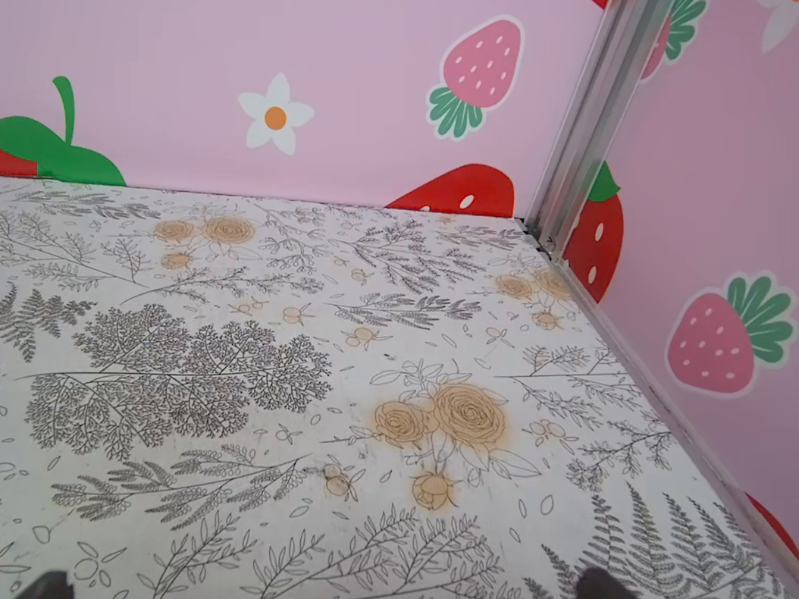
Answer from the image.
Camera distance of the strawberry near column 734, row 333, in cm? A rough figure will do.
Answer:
32
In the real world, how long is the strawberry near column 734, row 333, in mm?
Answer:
87
